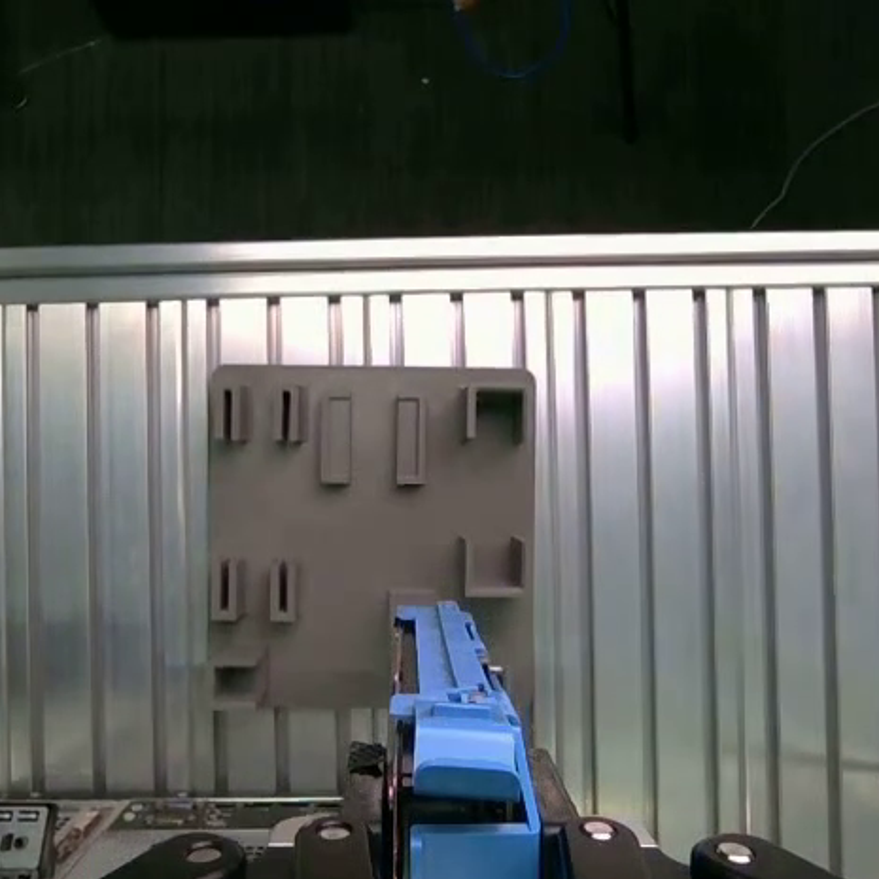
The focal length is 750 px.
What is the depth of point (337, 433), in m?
0.469
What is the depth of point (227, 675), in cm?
44.9
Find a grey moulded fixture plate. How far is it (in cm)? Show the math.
Position in the image: (369, 492)
Opposite edges: (371, 367), (371, 707)
Size in the image = 707 - 367 = 340 px
Real size ~ 21.6 cm
Distance = focal length * real size / size in the image = 750 * 21.6 / 340 = 47.6 cm
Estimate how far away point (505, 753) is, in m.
0.122
